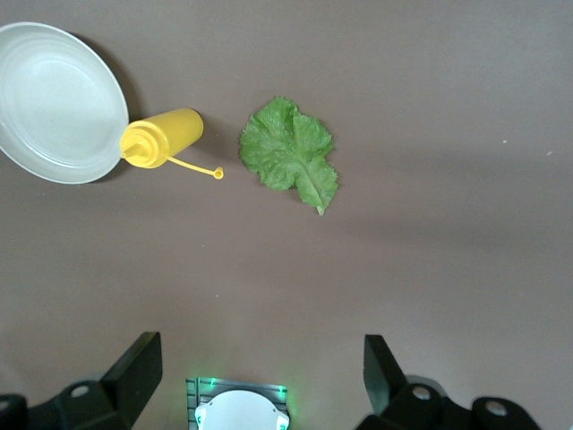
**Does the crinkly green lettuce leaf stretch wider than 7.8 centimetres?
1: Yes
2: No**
1

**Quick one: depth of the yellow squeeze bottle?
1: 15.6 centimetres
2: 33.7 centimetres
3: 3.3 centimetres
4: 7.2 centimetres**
2

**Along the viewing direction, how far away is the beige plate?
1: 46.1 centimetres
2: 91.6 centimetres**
1

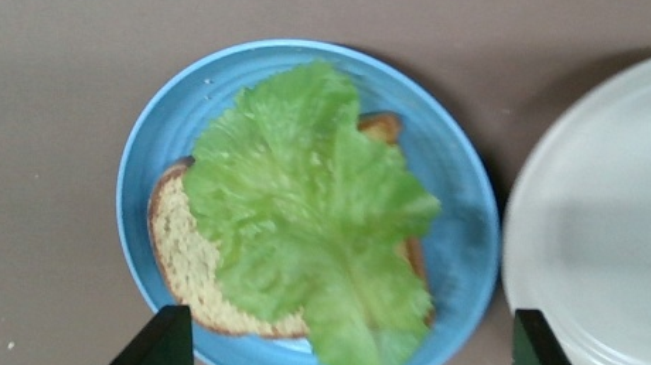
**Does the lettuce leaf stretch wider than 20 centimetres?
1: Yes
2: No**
2

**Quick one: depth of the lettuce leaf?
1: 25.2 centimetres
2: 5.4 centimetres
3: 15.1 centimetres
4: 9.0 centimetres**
1

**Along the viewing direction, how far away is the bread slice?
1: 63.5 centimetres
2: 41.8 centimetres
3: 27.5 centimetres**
3

